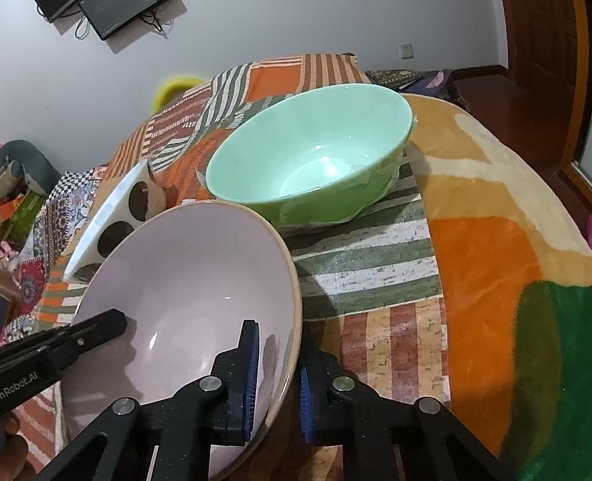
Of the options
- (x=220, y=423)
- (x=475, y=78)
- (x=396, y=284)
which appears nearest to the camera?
(x=220, y=423)

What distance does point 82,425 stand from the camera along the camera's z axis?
9.7 centimetres

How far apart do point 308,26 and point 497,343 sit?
1541 mm

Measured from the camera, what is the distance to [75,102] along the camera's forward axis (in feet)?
3.384

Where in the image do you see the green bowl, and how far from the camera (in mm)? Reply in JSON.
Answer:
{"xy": [312, 152], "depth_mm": 251}

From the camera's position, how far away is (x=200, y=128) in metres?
0.520

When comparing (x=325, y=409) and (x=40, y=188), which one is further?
(x=40, y=188)

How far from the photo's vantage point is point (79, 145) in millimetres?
1214

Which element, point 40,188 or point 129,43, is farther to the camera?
point 40,188

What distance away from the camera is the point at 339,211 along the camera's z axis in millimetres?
168

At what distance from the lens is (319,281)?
0.171 m

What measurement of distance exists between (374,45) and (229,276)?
1.656 m

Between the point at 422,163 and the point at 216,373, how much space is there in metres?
0.204

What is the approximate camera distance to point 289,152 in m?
0.253

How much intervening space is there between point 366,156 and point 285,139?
0.079 m

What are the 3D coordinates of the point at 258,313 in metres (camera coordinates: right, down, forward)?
(-0.019, 0.037, 0.140)

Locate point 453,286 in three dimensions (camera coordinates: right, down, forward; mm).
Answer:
(91, 24, 140)

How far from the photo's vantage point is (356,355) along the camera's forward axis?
0.138m
